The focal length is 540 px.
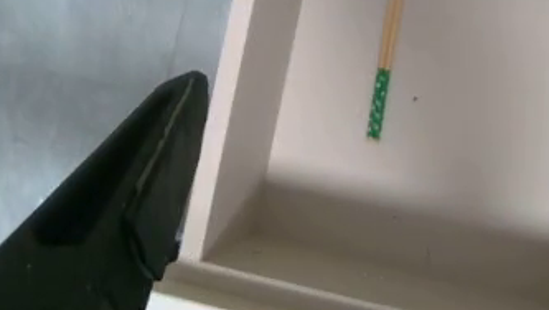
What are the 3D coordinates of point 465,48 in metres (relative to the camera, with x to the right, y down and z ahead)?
(0.192, -0.107, 0.516)

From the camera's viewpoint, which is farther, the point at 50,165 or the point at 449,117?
the point at 50,165

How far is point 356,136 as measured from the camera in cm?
56.7

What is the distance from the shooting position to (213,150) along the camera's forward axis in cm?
46.4

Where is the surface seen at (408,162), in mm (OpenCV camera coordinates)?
(139, 8, 552)

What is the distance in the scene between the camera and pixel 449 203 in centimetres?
54.0

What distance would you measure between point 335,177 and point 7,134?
75.7cm

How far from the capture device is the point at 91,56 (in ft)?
3.347

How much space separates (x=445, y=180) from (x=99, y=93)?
27.31 inches

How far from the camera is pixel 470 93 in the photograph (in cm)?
52.1

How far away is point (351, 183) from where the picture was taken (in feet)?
1.875

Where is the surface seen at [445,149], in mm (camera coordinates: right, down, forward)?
(176, -5, 538)

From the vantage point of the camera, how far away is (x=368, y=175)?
56.6 cm

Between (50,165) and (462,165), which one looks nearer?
(462,165)

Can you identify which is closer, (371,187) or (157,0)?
(371,187)

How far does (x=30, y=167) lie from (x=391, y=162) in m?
0.768

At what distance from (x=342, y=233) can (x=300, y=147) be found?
10.0 cm

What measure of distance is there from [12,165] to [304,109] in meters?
0.728

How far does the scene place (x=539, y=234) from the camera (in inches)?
19.91

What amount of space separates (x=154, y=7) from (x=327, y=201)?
0.565 meters

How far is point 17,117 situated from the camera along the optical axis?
1.083 metres
